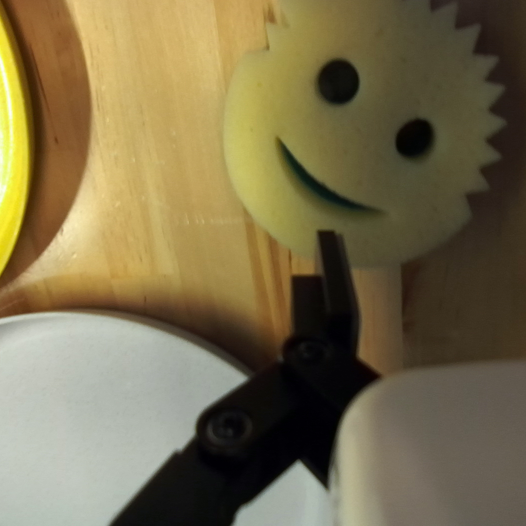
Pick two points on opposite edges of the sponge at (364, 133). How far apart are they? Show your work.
Physical span ≈ 9.8 cm
Edge pixels: (222, 133), (494, 133)
Apparent span = 494 - 222 = 272 px
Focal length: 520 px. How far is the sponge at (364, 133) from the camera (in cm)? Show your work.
Depth = focal length × physical span / apparent span = 520 × 9.8 / 272 = 18.7 cm
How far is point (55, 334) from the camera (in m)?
0.266
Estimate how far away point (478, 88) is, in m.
0.182
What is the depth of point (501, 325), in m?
0.247
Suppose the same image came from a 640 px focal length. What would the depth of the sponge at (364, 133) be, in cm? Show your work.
Depth = focal length × physical span / apparent span = 640 × 9.8 / 272 = 23.1 cm
